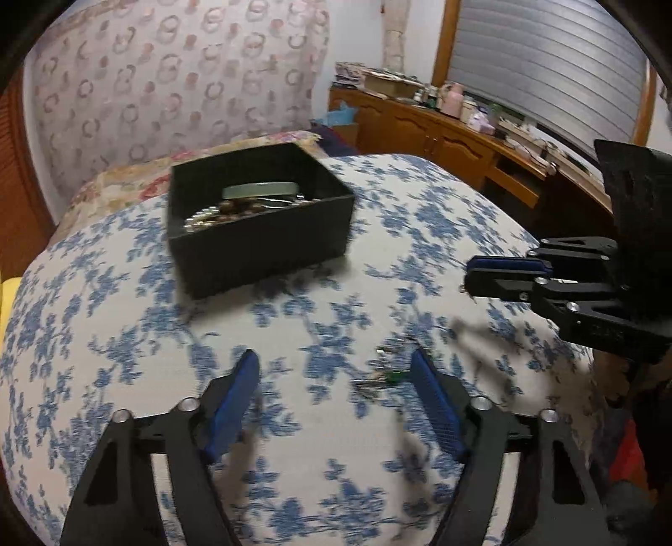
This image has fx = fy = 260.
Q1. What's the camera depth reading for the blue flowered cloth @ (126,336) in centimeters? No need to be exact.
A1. 14cm

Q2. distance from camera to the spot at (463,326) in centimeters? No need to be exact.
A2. 18cm

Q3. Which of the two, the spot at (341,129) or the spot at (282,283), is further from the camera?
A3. the spot at (341,129)

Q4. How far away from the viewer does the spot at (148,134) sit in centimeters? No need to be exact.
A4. 124cm

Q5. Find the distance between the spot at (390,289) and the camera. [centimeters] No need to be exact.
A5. 19cm

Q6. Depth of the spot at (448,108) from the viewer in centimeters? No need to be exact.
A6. 123cm

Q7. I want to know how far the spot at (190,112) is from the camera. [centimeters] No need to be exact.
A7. 133cm

